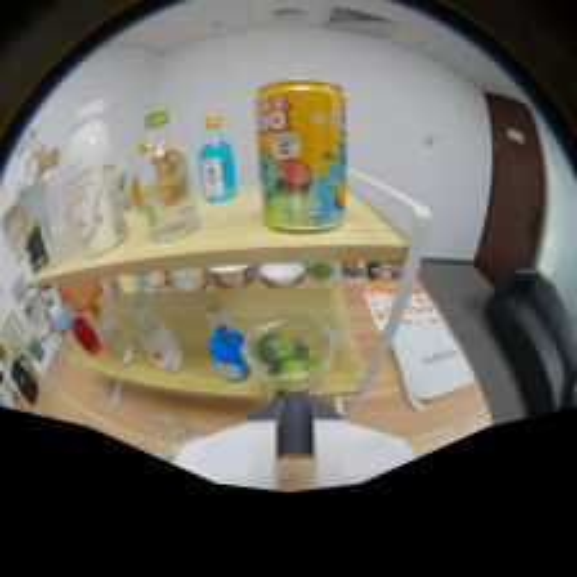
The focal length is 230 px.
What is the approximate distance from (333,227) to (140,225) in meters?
0.190

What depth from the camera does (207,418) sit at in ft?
1.109

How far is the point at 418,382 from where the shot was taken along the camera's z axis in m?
0.351

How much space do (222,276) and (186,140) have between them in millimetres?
1686

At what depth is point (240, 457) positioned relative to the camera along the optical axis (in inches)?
2.45

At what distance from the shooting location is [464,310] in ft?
5.018

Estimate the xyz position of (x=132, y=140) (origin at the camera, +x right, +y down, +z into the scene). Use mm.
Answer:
(-1182, -1137, 1068)

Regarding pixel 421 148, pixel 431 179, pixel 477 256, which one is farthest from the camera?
pixel 477 256

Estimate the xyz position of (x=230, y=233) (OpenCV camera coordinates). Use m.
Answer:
(-0.038, -0.037, 0.140)

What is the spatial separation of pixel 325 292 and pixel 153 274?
1.675 feet

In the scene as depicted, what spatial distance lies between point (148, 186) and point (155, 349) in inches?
6.79

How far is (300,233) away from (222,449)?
0.395 ft

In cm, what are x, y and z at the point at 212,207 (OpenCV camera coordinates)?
(-7.5, -8.1, 20.2)

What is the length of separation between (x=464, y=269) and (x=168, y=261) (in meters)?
2.943

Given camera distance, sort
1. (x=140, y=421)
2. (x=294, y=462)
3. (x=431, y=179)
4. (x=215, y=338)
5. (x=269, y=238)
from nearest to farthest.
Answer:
(x=269, y=238)
(x=215, y=338)
(x=294, y=462)
(x=140, y=421)
(x=431, y=179)

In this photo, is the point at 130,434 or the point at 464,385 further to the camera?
the point at 464,385

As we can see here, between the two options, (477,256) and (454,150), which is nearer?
(454,150)

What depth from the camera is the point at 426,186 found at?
1.690m

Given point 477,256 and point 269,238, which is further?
point 477,256

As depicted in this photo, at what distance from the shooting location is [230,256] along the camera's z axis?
0.399ft

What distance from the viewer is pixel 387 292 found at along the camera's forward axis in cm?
61.0

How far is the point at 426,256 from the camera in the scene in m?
2.134

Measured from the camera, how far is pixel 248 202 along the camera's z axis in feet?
0.681
